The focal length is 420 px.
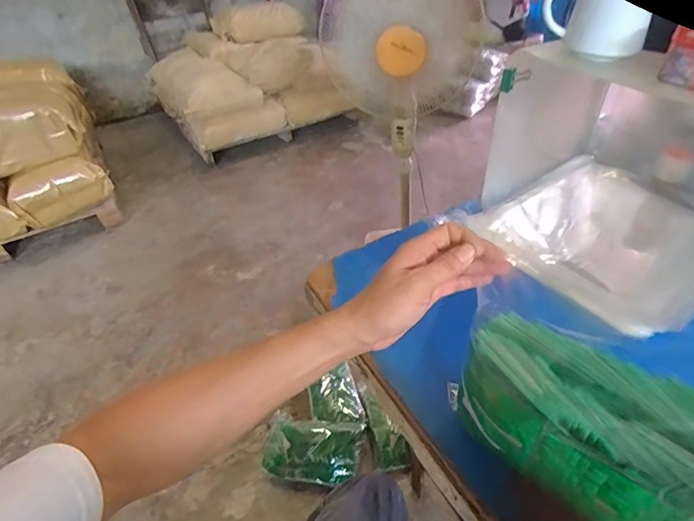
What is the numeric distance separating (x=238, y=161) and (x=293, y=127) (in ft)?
1.12

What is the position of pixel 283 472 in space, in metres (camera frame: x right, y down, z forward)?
(-0.167, 0.563, 1.130)

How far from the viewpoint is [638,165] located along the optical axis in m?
0.76

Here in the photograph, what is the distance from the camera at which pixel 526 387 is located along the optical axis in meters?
0.35

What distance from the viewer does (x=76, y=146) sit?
5.925 ft

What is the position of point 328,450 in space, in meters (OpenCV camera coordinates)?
(-0.048, 0.501, 1.118)

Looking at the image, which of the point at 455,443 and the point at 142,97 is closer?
the point at 455,443

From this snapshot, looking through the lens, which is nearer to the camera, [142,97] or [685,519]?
[685,519]

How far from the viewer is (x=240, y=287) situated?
174.1cm

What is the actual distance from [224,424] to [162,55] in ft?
7.41

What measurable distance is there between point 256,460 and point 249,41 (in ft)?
6.56

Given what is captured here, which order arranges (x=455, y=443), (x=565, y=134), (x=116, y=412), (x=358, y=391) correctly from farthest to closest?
(x=358, y=391), (x=565, y=134), (x=455, y=443), (x=116, y=412)

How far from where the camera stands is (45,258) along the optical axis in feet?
6.57

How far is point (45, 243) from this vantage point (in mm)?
2060

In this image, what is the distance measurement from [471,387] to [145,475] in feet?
0.97

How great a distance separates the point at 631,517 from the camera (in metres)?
0.31

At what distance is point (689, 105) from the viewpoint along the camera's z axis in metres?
0.66

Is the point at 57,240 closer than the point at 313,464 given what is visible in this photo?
No

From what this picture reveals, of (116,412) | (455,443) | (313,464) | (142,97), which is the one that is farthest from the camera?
(142,97)

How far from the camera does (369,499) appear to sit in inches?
26.73

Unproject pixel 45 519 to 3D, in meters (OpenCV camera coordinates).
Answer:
(-0.193, 0.167, 0.283)

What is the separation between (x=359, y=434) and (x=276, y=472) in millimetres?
246

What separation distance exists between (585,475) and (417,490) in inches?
34.70
